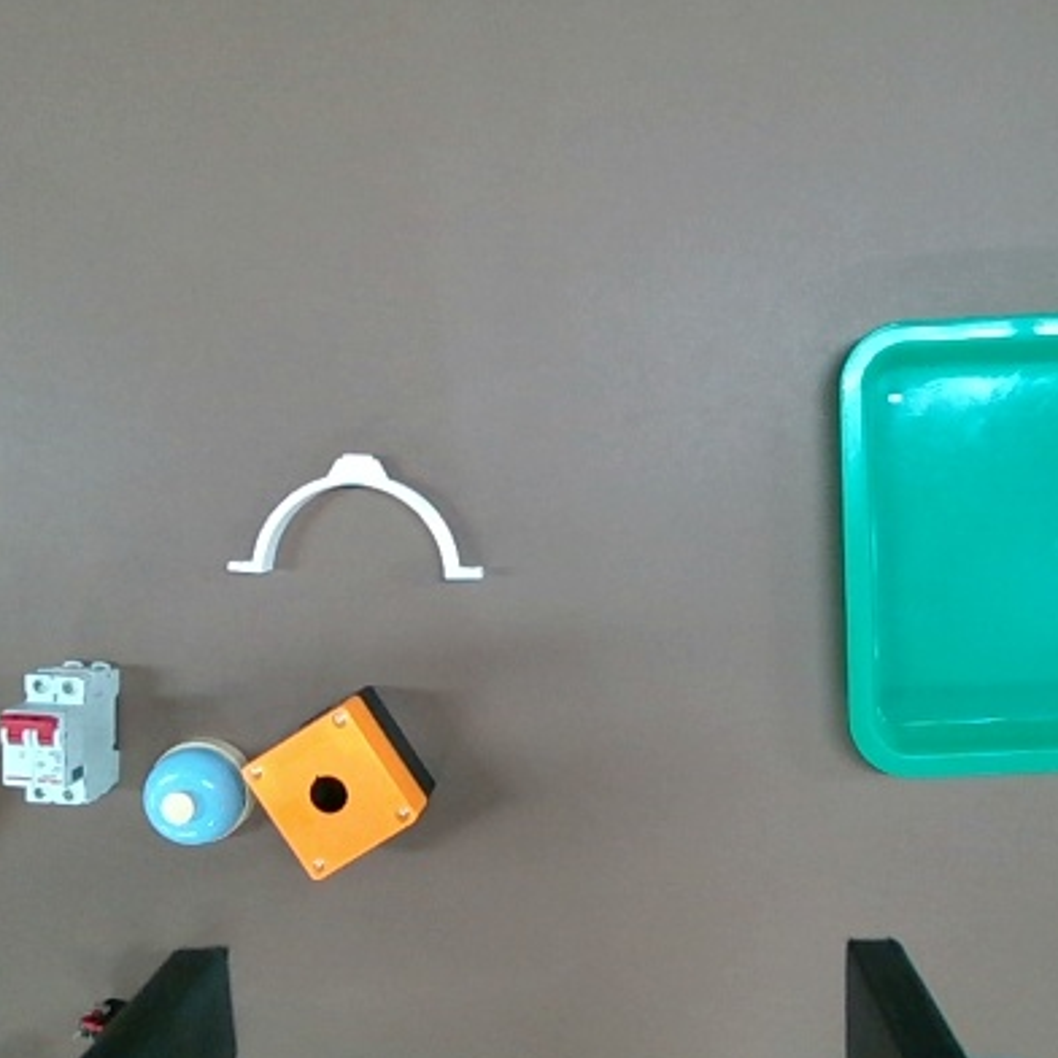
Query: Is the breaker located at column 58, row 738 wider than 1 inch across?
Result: Yes
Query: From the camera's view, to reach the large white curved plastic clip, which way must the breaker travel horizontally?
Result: right
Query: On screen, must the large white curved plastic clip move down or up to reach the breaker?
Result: down
